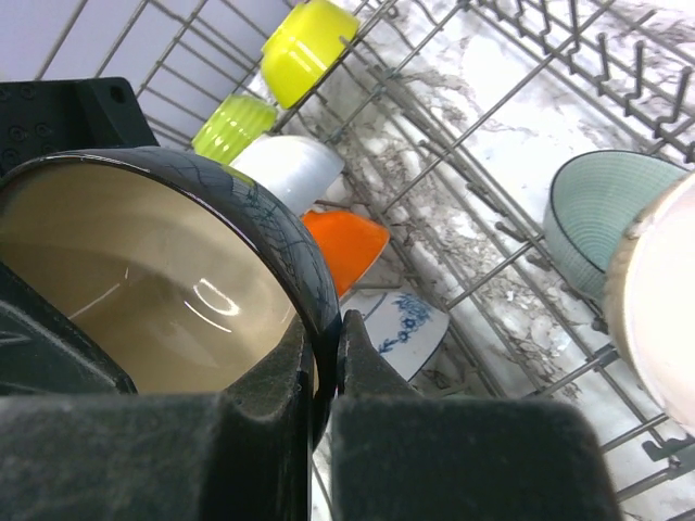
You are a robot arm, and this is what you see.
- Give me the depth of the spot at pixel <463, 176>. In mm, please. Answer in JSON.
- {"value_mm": 385}
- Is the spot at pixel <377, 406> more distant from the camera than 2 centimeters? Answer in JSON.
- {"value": true}
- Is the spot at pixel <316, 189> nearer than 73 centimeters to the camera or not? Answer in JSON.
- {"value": true}
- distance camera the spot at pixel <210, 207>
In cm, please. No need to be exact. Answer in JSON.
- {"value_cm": 11}
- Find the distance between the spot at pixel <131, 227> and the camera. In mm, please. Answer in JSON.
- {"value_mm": 156}
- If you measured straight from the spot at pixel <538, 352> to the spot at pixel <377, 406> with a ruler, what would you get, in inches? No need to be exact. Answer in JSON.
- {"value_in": 13}
